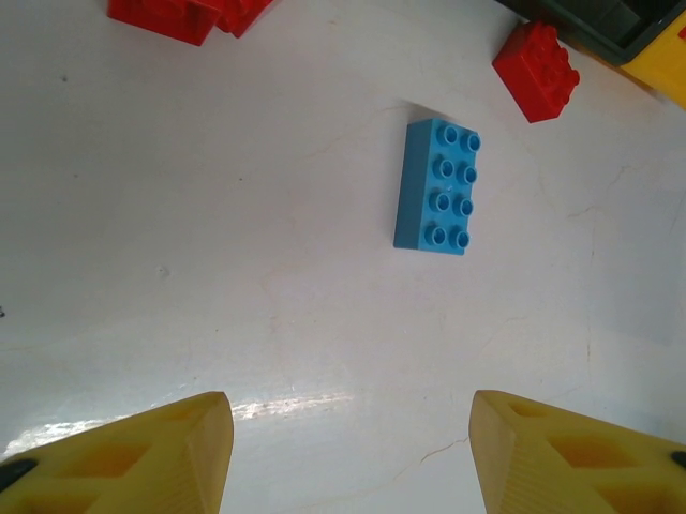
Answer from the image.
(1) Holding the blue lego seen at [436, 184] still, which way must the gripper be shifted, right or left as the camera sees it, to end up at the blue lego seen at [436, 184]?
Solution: Right
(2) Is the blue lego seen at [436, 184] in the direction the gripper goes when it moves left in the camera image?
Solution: No
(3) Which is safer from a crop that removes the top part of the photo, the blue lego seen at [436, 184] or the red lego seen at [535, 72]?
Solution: The blue lego
